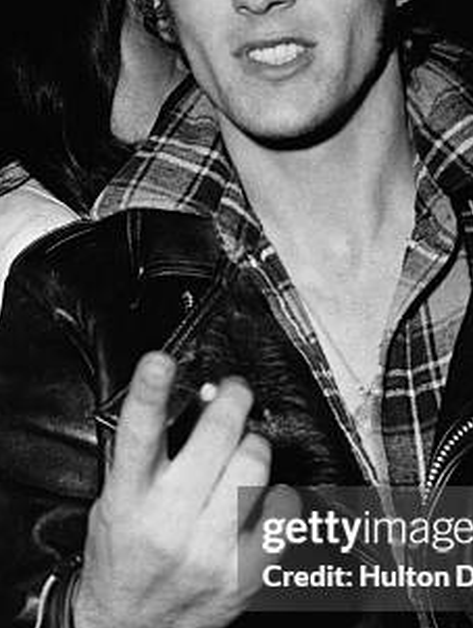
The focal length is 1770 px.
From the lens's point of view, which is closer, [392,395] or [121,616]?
[121,616]

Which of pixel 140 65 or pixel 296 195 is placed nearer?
pixel 296 195

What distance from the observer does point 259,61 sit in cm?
143

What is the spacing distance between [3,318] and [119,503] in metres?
0.47

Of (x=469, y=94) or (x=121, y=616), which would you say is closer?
(x=121, y=616)

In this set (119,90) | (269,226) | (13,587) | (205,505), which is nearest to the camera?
(205,505)

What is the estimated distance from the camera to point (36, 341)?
1.38 meters

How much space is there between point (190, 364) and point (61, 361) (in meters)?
0.10

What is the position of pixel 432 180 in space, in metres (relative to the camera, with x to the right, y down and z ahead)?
(0.17, -0.12, 1.53)

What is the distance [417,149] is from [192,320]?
308 mm

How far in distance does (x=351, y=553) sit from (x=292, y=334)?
191 millimetres

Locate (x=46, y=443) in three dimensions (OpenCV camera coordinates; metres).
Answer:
(-0.14, 0.10, 1.33)

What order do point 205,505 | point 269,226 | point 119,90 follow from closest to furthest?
point 205,505, point 269,226, point 119,90

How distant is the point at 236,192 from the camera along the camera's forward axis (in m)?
1.48

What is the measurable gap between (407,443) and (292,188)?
0.25m

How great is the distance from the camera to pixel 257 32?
142cm

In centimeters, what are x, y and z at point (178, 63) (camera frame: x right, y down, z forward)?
(-6, -26, 186)

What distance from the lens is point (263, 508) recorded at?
3.26 feet

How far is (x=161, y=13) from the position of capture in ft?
5.51

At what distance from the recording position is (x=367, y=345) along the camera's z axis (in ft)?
4.70

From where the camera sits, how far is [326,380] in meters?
1.38

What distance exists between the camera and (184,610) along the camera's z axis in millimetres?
1018

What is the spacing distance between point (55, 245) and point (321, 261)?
0.73 feet
